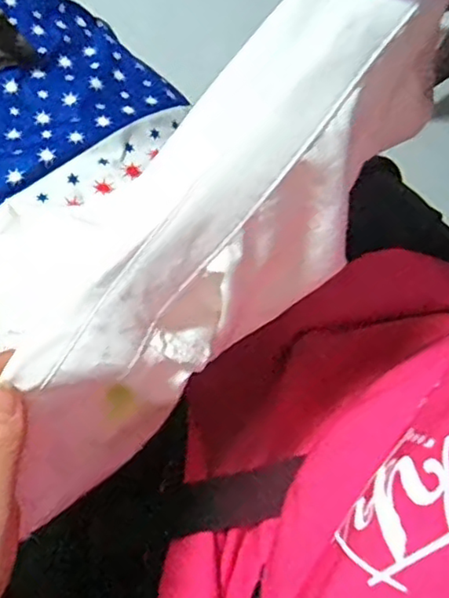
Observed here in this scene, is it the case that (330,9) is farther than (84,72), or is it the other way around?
(84,72)

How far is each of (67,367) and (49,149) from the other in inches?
15.44

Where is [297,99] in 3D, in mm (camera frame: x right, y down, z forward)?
(30, -84, 261)

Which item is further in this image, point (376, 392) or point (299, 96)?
point (376, 392)

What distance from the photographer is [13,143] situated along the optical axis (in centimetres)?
59.0

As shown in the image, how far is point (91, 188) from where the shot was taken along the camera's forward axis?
1.948 feet

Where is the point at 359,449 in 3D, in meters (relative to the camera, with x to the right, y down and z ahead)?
(0.065, 0.073, 0.322)

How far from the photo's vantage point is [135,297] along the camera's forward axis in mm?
266

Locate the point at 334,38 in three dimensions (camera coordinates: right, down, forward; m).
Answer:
(0.045, -0.109, 0.258)

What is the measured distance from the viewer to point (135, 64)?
2.317ft

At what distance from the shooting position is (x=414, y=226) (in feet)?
2.077

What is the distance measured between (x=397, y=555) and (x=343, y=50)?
0.198m

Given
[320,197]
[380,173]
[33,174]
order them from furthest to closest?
1. [380,173]
2. [33,174]
3. [320,197]

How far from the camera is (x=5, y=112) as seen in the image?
1.996 feet

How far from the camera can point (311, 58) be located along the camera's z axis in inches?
10.18

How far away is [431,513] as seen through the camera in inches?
9.28

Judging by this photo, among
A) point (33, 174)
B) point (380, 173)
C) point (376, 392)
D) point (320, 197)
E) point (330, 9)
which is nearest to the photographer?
point (330, 9)

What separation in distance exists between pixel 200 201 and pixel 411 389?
0.152 m

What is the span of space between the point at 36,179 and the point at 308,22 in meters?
0.385

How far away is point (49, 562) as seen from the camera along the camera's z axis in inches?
15.12

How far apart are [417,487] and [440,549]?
2.3cm

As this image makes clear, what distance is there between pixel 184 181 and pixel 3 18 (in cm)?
49.2

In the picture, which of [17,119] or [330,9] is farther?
[17,119]
